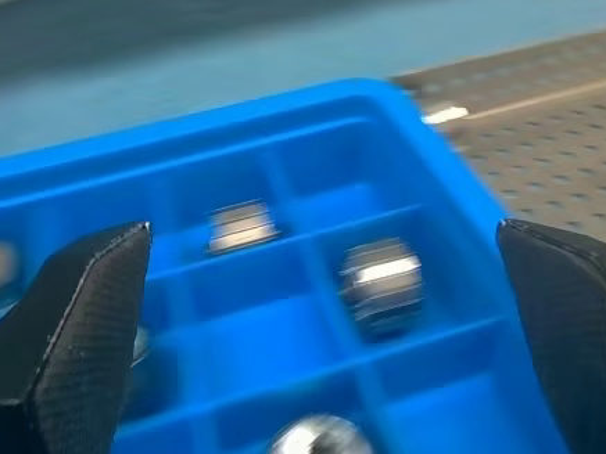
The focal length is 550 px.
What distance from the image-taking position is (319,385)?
172 millimetres

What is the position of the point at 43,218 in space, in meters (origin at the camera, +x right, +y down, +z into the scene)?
(-0.106, -0.003, 0.218)

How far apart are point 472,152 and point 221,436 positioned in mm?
201

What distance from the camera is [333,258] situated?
0.697 ft

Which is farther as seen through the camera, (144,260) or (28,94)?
(28,94)

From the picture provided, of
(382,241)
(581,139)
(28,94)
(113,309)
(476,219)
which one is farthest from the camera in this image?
(28,94)

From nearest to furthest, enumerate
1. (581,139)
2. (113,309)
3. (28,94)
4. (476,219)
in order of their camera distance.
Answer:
(113,309)
(476,219)
(581,139)
(28,94)

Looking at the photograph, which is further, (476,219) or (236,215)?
(236,215)

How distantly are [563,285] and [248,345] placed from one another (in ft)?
0.46

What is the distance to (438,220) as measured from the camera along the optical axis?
0.20 metres

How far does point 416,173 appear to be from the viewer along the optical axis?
0.691ft

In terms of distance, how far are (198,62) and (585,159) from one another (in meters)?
0.26

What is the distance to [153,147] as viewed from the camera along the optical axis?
0.22 meters

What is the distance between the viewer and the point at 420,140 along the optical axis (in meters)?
0.21

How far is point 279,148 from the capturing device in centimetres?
23.0

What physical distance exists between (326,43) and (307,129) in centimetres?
18.1

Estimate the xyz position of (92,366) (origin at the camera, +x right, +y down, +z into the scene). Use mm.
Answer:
(-28, 18, 71)

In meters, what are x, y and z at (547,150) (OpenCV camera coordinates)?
(0.130, -0.041, 0.296)

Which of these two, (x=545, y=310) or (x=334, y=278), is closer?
(x=545, y=310)

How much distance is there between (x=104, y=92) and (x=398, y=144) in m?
0.24

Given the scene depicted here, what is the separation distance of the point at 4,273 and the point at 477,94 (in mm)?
257

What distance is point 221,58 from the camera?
0.39 m

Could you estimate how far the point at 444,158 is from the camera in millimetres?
204
